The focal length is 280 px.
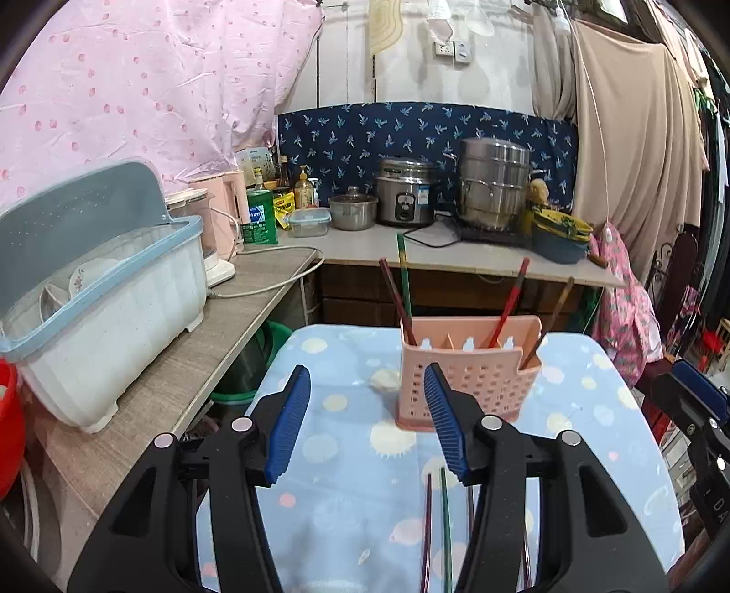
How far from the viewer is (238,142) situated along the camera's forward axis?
3.099ft

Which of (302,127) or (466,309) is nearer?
(466,309)

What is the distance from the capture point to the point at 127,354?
268 millimetres

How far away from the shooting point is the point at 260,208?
2.570 feet

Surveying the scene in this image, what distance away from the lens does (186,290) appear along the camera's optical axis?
38.3 cm

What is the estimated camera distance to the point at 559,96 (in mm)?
815

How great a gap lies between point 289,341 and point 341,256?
34.9cm

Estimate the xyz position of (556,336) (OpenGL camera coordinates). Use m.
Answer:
(0.413, -0.088, -0.502)

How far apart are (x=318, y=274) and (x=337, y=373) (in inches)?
21.71

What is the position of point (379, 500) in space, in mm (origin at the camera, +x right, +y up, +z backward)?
(15, -234, -259)

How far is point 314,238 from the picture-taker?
94.1cm

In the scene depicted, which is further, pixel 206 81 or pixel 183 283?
pixel 206 81

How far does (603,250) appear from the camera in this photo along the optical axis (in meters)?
0.857

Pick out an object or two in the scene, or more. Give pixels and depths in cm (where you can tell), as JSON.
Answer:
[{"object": "rice cooker", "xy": [406, 191], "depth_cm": 95.8}, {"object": "lidded dish box", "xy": [105, 296]}, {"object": "counter", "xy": [456, 256], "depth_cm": 80.6}, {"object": "stacked steel steamer", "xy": [495, 182], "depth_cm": 80.5}]

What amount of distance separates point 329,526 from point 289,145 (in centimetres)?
141.8

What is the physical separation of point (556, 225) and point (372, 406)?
79.5cm

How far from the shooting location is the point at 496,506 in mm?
43

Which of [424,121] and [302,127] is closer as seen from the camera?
[424,121]
